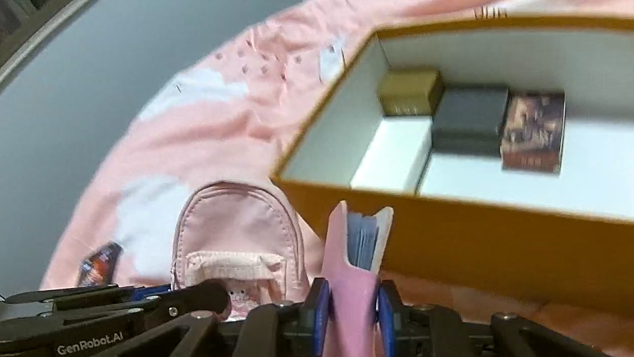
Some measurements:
To get the picture-printed box located at (533, 131) out of the picture by the longest sideways route, do I slide it left or right?
Left.

If you traced a finger across the picture starting from its left side, would it hit the pouch after the pink card wallet?
No.

If the photo were flipped vertically, which side would the black box located at (470, 119) be on, right or left?
Right.

